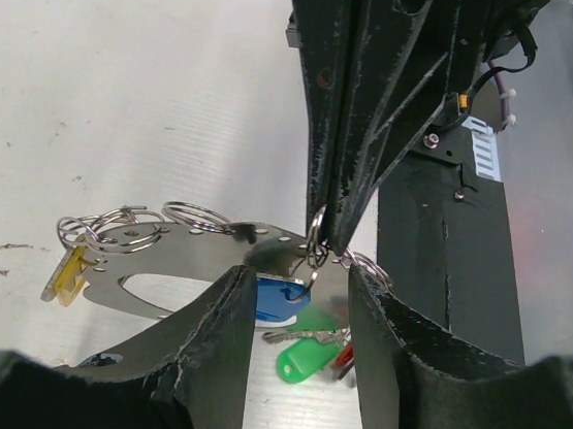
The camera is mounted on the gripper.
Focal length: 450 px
1. A helper must lay a rope straight from the camera to one object. Which requires the shortest rope, the green tag located at (x=310, y=355) or the blue tag located at (x=279, y=291)?
1) the blue tag 2) the green tag
1) the blue tag
2. Suppose we store range-from-camera for the blue tag located at (x=279, y=291) and the green tag located at (x=310, y=355). Which gets the minimum of the two ranges, the green tag located at (x=310, y=355) or the blue tag located at (x=279, y=291)?
1) the green tag 2) the blue tag
2) the blue tag
